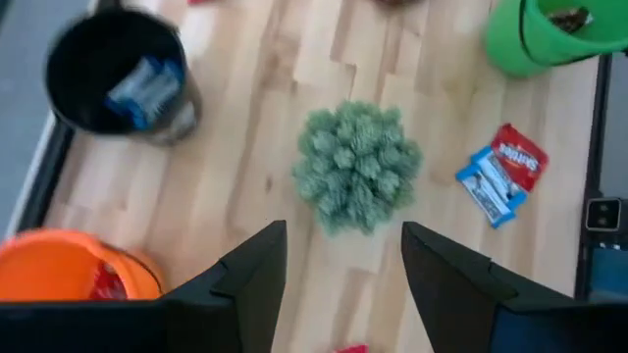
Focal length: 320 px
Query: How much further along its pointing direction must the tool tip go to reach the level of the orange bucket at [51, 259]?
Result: 18.1cm ahead.
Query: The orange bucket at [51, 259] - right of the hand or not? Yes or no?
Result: No
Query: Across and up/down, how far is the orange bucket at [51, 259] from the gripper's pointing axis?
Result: Move 28.6cm to the left and 13.4cm down.
